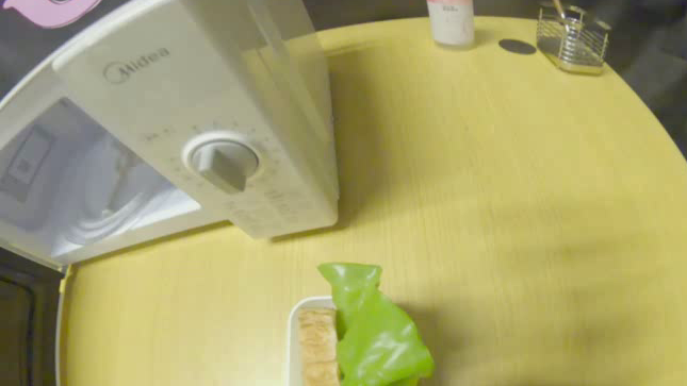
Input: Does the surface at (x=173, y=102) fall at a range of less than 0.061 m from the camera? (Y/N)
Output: N
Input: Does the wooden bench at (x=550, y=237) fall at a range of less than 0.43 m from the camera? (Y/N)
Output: Y
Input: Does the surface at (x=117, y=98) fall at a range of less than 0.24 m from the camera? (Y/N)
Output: Y
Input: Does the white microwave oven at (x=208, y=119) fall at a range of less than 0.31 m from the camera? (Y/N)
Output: Y
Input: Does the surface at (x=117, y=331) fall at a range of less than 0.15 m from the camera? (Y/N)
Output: N
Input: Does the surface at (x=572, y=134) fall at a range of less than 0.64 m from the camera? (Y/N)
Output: Y
